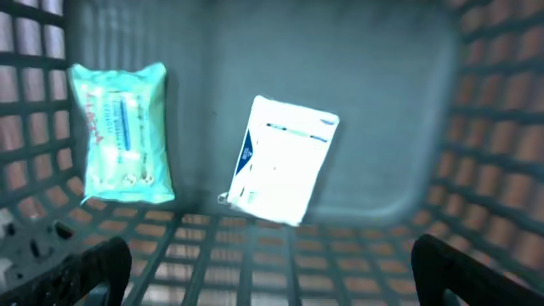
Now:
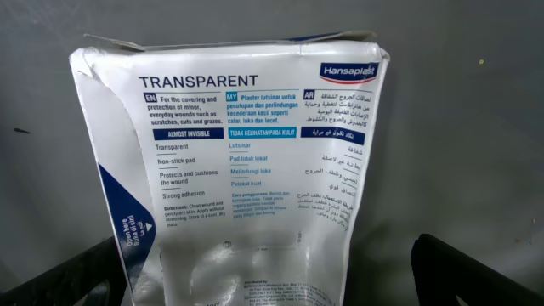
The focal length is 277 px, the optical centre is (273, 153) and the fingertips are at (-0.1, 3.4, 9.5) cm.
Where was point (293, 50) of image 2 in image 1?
[312, 114]
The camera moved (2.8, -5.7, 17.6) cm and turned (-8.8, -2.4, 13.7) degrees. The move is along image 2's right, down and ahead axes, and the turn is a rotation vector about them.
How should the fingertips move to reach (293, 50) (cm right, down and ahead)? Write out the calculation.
In image 1: (312, 114)
Lens distortion: small, but there's too little parallax to triangulate reliably
Depth by eye ≈ 7.8 cm
Right of the camera = (x − centre x) × depth ÷ focal length = (293 − 273) × 7.8 ÷ 277 = 0.6 cm
Down from the camera = (y − centre y) × depth ÷ focal length = (50 − 153) × 7.8 ÷ 277 = -2.9 cm
Offset = (right, down, depth) − fingertips = (0.6, -2.9, 7.8) − (-0.1, 3.4, 9.5) = (0.7, -6.3, -1.7) cm
Is that point where the fingertips would close? no
